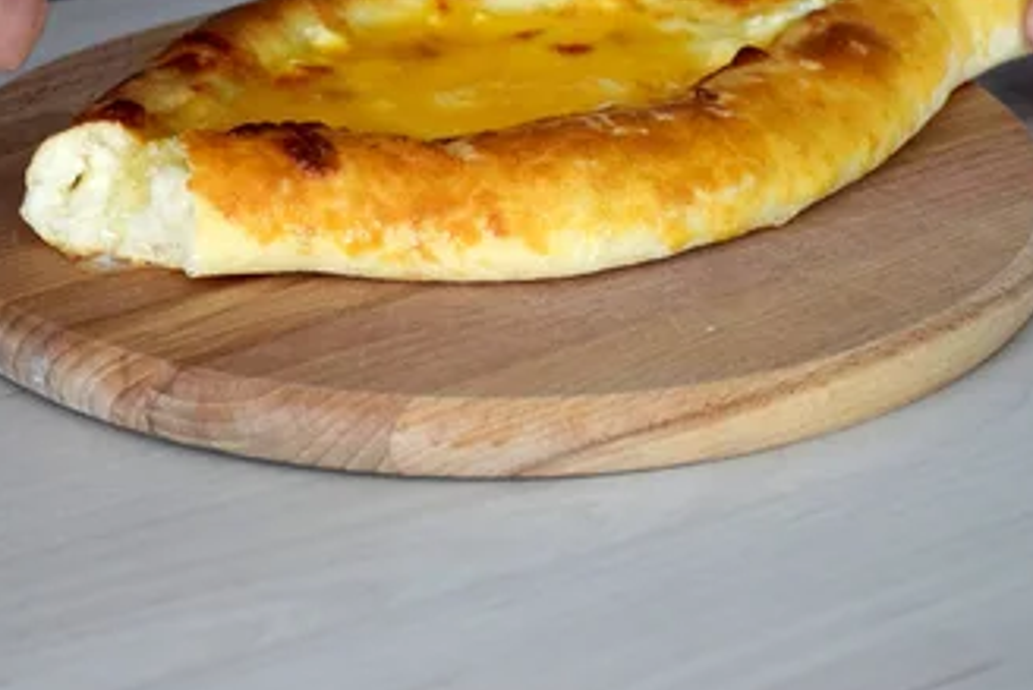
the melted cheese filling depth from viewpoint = 101 centimeters
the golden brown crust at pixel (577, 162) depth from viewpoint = 93 centimeters
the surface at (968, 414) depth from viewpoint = 91 centimeters
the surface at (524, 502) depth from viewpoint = 87 centimeters
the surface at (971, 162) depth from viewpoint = 100 centimeters
